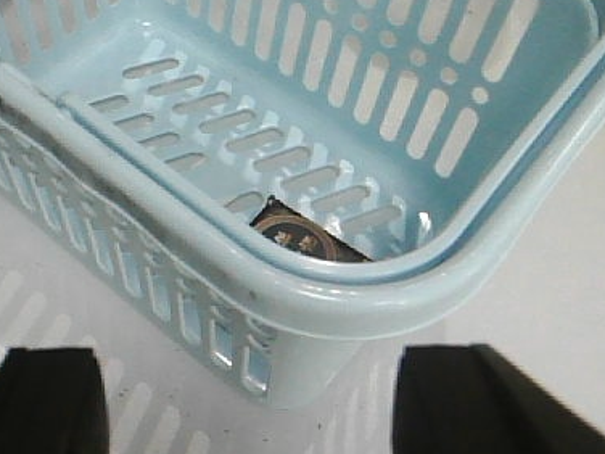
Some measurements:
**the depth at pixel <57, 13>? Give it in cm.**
I'd estimate 45.6 centimeters.

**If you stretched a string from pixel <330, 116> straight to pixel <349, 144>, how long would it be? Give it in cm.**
They're about 2.0 centimeters apart.

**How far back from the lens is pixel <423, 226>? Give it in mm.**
Pixel <423, 226> sits about 467 millimeters away.

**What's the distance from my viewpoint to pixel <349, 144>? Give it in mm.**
The depth is 485 millimeters.

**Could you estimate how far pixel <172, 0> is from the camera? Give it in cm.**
The camera is 50.9 centimeters from pixel <172, 0>.

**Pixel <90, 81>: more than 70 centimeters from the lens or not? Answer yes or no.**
no

